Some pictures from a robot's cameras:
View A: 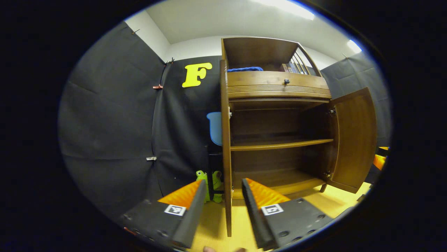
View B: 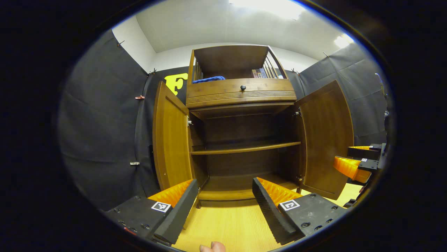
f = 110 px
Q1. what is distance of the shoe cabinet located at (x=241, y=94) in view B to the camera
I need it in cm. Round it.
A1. 51 cm

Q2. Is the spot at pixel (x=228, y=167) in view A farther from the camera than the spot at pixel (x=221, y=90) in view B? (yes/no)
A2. no

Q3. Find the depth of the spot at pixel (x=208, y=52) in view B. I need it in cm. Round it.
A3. 66 cm

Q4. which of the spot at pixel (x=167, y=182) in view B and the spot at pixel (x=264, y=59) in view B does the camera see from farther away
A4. the spot at pixel (x=264, y=59) in view B

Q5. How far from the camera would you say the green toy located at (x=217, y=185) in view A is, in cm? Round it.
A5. 53 cm

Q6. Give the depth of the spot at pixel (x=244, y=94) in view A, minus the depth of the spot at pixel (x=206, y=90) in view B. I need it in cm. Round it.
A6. -8 cm

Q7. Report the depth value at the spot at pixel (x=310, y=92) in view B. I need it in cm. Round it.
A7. 99 cm

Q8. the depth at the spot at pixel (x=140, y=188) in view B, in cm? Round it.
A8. 68 cm

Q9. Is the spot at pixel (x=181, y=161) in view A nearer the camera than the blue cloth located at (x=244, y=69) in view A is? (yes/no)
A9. no

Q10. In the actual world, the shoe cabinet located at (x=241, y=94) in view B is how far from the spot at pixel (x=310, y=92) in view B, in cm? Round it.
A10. 115 cm

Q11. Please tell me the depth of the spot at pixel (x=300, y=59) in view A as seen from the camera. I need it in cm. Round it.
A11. 52 cm

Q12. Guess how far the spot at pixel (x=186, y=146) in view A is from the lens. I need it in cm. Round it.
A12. 92 cm

